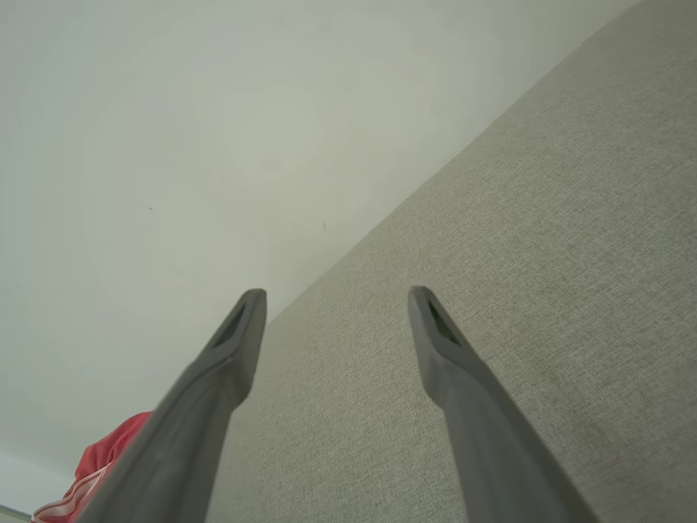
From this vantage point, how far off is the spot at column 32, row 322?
0.742m.

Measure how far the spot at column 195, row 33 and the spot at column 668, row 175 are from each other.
0.571m.

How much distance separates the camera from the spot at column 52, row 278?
0.689m.

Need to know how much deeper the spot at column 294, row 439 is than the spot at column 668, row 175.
0.095m.

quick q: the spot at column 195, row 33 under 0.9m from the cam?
Yep.

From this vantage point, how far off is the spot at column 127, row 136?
0.561m.

